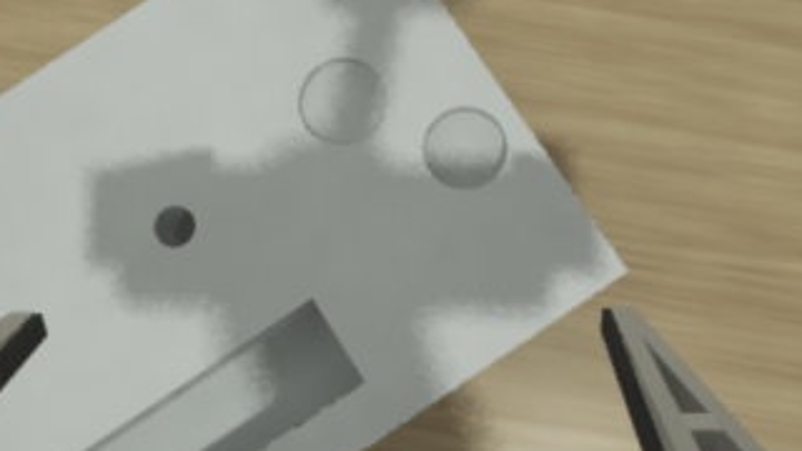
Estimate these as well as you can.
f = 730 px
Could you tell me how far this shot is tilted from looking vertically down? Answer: 8°.
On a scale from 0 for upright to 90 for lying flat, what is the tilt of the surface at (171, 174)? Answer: 90°.
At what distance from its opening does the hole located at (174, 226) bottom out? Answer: 0.016 metres.
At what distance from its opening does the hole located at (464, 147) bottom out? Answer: 0.009 metres.
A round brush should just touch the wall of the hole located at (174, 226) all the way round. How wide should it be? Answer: 0.013 metres.
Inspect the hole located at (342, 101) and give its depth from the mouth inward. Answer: 0.005 metres.
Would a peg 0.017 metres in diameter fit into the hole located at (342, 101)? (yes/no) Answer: Yes.
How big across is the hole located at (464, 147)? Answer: 0.026 metres.
